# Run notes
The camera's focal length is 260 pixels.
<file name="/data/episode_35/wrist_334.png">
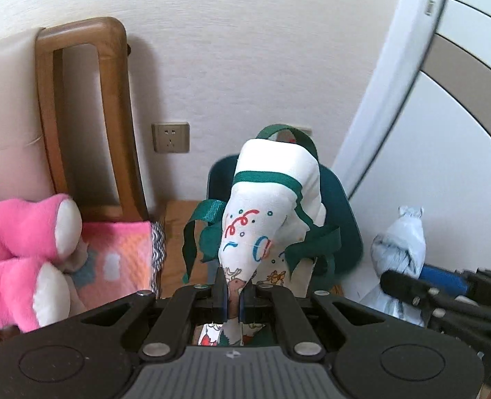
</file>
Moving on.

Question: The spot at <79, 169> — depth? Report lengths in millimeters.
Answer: Roughly 510 mm

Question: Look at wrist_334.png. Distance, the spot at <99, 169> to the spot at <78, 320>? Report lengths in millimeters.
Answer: Roughly 555 mm

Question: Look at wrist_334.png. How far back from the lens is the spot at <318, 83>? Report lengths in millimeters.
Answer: Roughly 512 mm

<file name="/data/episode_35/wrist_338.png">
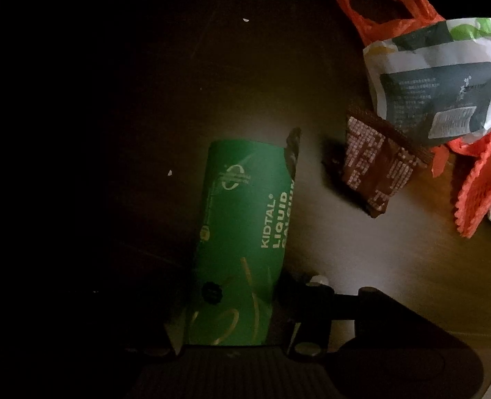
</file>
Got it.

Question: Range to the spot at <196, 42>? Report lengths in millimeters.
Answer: Roughly 179 mm

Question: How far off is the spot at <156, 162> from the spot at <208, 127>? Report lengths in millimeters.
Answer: Roughly 43 mm

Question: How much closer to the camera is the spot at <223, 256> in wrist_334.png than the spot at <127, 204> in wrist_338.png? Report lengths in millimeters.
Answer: 54 mm

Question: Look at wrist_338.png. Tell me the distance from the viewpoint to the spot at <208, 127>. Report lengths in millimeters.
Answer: Roughly 174 mm

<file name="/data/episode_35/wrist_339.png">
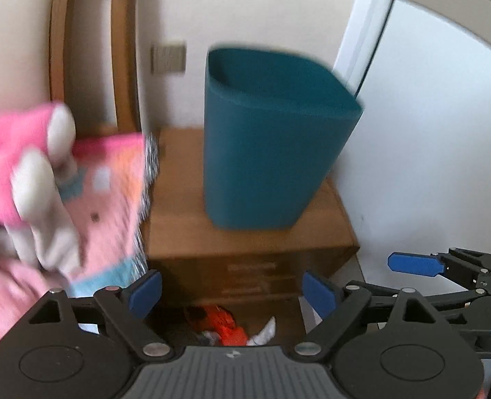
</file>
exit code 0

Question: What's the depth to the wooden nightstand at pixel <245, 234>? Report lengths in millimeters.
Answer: Roughly 507 mm

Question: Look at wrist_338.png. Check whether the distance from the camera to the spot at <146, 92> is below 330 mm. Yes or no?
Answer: Yes

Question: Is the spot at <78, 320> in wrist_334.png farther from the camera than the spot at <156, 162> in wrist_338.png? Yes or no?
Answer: No

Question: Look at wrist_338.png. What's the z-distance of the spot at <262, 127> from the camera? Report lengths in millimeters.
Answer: Roughly 176 mm

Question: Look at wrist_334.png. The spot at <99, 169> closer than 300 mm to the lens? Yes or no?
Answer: No

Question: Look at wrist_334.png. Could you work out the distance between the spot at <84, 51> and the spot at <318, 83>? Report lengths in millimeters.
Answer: Roughly 476 mm

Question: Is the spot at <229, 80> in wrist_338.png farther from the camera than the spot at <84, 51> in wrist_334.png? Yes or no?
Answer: No

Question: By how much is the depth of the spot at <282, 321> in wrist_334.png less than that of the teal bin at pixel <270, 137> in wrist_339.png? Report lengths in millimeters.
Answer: 243 mm

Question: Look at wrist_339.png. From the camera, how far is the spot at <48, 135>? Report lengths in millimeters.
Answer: Roughly 366 mm

